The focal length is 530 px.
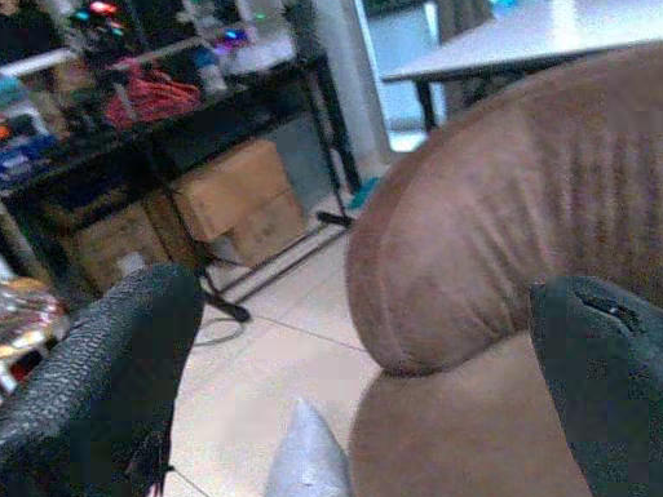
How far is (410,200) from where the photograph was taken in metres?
0.760

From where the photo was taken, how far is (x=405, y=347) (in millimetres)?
764

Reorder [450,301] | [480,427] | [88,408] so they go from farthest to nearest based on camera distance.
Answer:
[450,301]
[480,427]
[88,408]

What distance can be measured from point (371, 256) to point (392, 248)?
1.24 inches

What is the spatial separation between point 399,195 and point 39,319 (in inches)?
51.01

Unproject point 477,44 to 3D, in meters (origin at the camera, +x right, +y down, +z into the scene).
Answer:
(0.323, -0.452, 1.170)

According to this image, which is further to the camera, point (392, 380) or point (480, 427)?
point (392, 380)

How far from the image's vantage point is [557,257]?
779 millimetres

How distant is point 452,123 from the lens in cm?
83.0

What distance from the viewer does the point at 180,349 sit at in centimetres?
9.3

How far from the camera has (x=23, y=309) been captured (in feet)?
5.067

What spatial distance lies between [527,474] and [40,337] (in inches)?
57.18

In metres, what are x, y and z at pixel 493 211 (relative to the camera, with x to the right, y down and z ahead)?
(0.236, -0.054, 0.771)

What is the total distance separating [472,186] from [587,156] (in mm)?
160

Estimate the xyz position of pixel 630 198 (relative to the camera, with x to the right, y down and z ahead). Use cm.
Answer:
(40.5, -6.8, 71.7)

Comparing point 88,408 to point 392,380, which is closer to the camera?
point 88,408

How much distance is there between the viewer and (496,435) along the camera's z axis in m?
0.636

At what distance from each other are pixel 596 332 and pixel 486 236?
0.717 meters

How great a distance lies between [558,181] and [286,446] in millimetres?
554

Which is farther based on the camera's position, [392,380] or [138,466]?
[392,380]

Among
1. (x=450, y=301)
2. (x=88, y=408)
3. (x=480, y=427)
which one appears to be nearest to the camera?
(x=88, y=408)

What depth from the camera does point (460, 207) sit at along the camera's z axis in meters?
0.765

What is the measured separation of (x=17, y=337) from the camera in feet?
5.015
